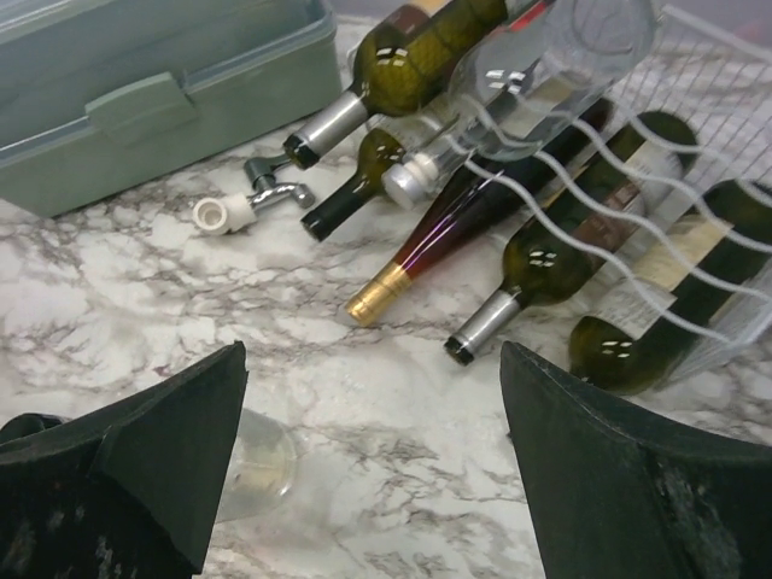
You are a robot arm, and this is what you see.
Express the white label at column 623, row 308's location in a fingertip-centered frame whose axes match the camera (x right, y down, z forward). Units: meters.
(0.186, -0.008, 0.214)
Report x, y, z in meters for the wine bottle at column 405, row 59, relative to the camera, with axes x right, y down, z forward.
(0.013, -0.180, 0.363)
